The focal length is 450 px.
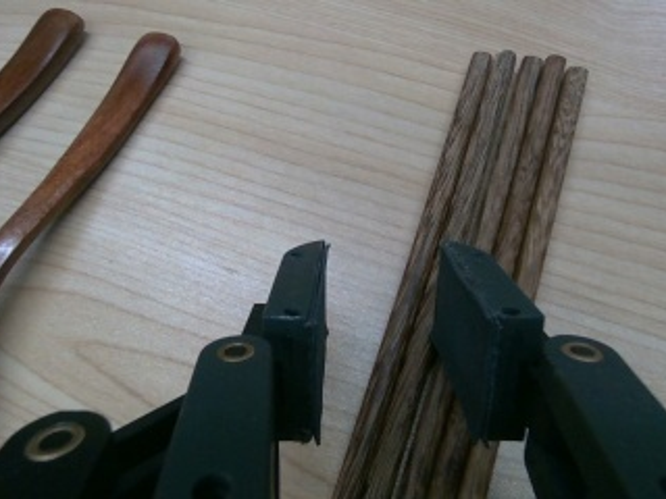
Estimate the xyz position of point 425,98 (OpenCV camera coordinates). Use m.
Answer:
(0.031, -0.051, 0.151)

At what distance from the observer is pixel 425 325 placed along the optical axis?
11.5cm

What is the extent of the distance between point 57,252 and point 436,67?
0.135m

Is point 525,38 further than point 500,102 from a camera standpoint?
Yes

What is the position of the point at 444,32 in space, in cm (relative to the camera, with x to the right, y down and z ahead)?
(4.1, -8.0, 16.4)

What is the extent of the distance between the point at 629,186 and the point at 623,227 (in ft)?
0.050

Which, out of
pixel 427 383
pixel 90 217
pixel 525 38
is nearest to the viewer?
pixel 427 383

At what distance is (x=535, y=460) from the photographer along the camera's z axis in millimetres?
67

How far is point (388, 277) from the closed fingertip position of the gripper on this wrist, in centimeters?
1.3

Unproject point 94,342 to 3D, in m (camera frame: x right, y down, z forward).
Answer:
(-0.063, 0.024, 0.120)

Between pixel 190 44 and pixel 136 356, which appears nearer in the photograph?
pixel 136 356

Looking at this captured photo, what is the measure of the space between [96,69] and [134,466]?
149 mm

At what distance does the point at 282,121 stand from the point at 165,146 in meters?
0.038

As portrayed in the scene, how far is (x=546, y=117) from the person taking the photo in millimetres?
137

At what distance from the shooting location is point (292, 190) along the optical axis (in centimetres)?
13.8

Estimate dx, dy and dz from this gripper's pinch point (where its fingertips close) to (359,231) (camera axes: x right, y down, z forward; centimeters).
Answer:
(-0.4, -1.2, 1.9)

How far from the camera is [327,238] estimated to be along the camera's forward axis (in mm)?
130

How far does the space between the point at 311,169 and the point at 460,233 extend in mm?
50

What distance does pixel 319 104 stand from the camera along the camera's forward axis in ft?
0.497

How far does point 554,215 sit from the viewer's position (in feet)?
0.407

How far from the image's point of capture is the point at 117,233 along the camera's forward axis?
134 mm

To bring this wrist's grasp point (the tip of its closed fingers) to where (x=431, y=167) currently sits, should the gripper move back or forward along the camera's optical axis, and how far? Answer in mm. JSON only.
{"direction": "forward", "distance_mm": 27}

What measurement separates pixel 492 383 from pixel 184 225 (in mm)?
98

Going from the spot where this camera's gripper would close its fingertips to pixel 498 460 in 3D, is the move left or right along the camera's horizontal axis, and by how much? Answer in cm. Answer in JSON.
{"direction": "right", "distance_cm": 2.7}

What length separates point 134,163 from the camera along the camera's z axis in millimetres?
144

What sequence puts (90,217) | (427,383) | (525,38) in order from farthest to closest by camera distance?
(525,38) > (90,217) > (427,383)

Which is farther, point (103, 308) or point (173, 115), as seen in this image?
point (173, 115)
